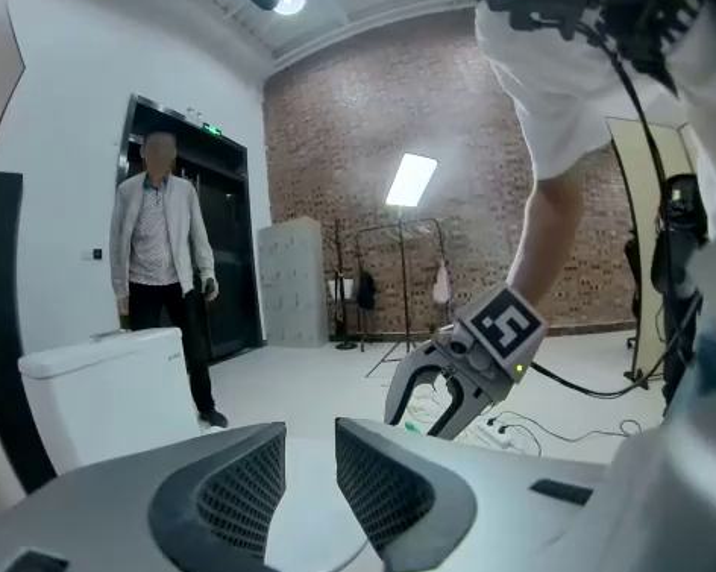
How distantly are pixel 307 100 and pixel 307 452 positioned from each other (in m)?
4.780

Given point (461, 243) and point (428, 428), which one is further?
point (461, 243)

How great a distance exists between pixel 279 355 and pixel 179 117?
10.967ft

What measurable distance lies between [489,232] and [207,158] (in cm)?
383.1

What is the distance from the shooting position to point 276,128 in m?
3.630

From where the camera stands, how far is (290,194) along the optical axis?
3.559 m

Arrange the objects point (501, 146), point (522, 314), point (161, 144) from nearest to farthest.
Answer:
point (522, 314) < point (161, 144) < point (501, 146)

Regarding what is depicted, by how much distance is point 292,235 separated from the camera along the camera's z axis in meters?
3.108

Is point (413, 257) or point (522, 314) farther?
point (413, 257)

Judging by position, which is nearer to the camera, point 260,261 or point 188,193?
point 188,193

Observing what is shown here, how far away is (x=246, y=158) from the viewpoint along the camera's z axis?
3201 millimetres

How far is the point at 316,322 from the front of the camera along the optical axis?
304.3 cm

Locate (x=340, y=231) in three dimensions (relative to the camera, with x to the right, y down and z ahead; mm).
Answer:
(-240, -798, 3326)

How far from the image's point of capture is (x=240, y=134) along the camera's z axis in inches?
122.32

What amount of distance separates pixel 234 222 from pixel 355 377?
2.817 metres

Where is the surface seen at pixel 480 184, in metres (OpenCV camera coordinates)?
(1.569, -1.290, 2.762)

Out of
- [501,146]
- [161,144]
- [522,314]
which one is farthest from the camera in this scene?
[501,146]

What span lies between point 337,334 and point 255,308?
1287 millimetres

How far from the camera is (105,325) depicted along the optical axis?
1.230 metres

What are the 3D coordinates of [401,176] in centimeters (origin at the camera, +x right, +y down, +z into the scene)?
(32.0, -77.2, 159.2)

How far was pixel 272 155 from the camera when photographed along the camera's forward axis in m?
3.663

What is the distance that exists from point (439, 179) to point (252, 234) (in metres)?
2.738

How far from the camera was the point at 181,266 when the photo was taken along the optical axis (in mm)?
1038
